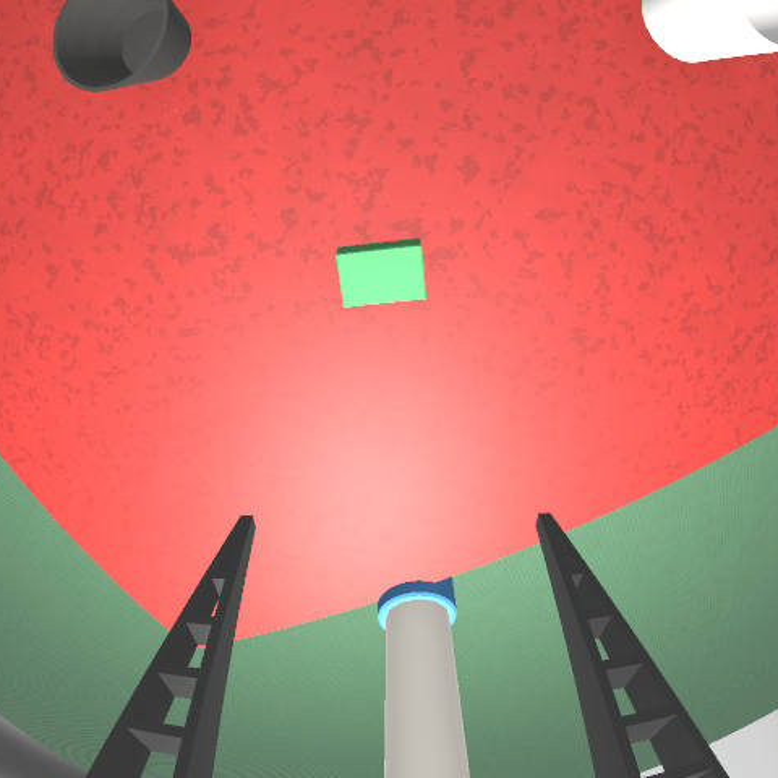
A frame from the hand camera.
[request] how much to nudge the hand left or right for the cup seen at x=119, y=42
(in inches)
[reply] left: 7.8 in
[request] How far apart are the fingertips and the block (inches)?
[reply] about 9.2 in
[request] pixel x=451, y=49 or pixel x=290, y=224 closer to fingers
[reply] pixel x=290, y=224
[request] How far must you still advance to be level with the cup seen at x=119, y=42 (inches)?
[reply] about 10.3 in
